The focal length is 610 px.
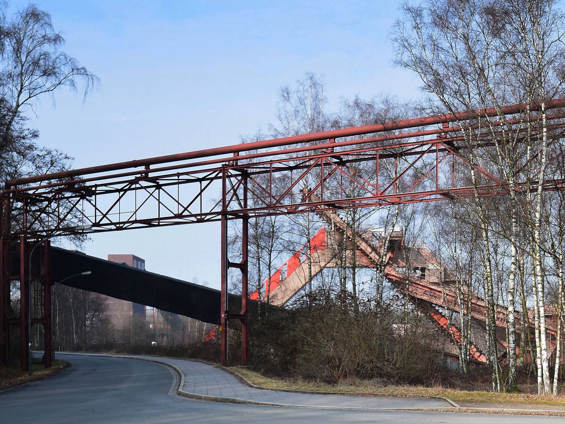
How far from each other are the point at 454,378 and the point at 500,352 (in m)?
9.79

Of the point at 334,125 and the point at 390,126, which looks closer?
the point at 390,126

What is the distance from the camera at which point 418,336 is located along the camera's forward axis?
17.7m

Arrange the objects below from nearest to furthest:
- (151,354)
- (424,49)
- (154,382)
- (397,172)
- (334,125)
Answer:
(424,49)
(397,172)
(154,382)
(334,125)
(151,354)

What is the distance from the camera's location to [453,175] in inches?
698

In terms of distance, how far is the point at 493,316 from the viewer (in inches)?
782

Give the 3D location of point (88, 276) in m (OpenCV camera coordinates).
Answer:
(-11.19, 3.73, 34.81)

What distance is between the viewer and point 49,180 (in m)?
27.5

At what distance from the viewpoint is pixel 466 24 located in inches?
614

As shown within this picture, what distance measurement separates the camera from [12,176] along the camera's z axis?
95.4 feet

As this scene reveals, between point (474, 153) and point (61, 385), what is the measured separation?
16976 millimetres

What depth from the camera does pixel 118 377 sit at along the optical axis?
2640cm

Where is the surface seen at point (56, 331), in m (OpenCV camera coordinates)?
(-25.43, 13.43, 67.67)

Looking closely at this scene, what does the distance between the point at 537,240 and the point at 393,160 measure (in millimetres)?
10699

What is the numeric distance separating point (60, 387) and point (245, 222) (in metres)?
9.33

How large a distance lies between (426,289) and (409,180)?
4922 mm

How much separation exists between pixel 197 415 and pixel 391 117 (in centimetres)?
1517

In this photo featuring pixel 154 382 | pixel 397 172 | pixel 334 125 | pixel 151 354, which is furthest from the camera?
pixel 151 354

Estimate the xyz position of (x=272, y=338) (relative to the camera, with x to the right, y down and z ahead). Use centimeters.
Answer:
(-40, 479, 2304)

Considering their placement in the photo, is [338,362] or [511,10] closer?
[511,10]

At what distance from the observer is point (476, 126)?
53.8ft

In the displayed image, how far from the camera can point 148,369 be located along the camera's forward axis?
107 ft

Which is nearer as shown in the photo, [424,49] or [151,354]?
[424,49]
